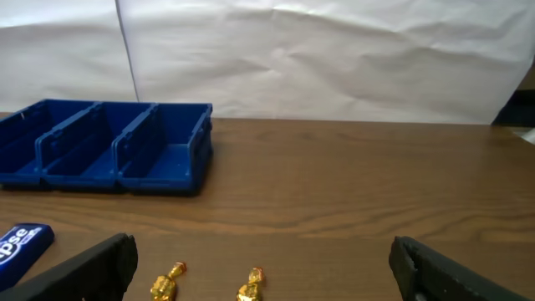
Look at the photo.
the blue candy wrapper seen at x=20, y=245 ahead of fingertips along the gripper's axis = 11.9 cm
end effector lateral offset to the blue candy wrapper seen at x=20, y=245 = Left by 24.9 cm
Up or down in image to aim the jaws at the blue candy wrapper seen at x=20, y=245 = Down
